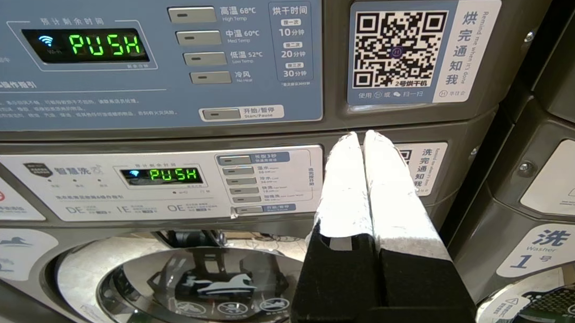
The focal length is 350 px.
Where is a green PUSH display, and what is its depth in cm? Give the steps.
Position in the image: (104, 45)
Edge pixels: (31, 46), (141, 45)
Span in pixels = sqrt((141 - 31)^2 + (46 - 45)^2) = 110 px
Actual span: about 6.8 cm
Distance from the camera = focal length * actual span / span in pixels = 350 * 6.8 / 110 = 21.6 cm
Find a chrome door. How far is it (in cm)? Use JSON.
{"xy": [190, 282], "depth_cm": 53.6}
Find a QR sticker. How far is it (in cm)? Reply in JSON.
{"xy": [400, 48], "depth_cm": 24.0}
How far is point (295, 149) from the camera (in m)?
0.299
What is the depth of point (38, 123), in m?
0.259
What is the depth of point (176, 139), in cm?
28.2
